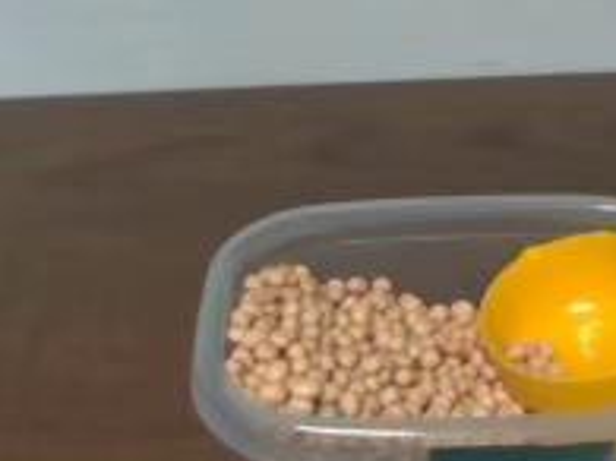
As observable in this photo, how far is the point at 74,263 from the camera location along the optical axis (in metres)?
0.471

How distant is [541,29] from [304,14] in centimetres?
14.3

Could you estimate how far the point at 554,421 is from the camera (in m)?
0.253

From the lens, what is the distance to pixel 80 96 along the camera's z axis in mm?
631

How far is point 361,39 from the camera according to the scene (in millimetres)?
614

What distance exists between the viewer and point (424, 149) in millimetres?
548

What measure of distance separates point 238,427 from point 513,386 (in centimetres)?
9.0

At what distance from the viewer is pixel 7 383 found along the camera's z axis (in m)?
0.400

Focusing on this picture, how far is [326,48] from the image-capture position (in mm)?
616

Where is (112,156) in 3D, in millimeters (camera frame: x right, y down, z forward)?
(-106, -41, 566)

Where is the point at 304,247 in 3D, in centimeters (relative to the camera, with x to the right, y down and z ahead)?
(-0.1, 0.6, 34.1)

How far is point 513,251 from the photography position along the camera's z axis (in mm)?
342

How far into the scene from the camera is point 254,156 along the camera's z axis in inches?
21.89

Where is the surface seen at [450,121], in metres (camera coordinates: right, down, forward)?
(0.081, -0.061, 0.578)
